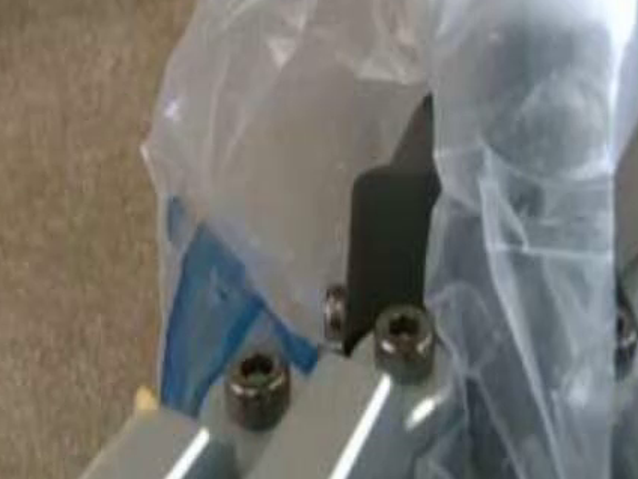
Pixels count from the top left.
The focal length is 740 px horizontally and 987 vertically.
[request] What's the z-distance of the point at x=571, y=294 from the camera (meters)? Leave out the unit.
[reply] 0.094
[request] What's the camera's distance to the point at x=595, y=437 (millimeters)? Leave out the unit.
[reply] 94
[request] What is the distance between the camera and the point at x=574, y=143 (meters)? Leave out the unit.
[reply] 0.095
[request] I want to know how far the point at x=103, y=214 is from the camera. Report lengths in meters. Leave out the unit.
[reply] 0.556
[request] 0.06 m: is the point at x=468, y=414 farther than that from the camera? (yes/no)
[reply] yes
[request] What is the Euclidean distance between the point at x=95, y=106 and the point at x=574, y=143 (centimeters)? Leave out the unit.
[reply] 53.9
